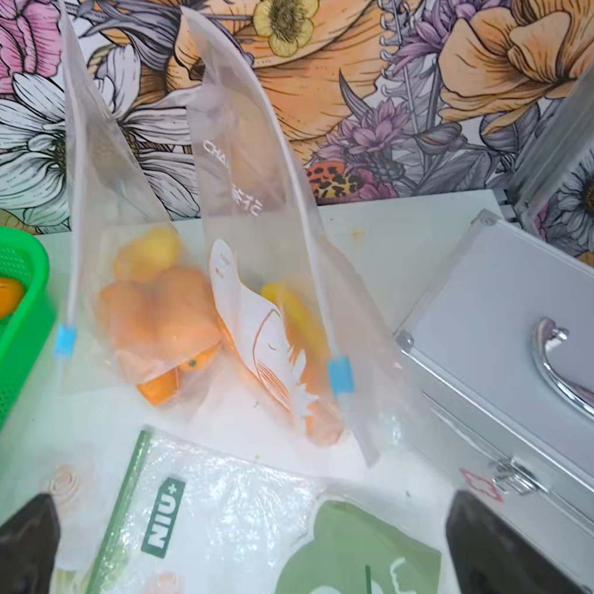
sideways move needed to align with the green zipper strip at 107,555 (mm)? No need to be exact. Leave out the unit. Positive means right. -143
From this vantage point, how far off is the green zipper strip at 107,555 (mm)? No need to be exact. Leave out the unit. 386
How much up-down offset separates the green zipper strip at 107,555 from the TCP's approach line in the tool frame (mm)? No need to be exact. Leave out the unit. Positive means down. 306
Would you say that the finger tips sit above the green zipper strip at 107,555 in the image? yes
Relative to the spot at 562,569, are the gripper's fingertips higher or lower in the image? higher
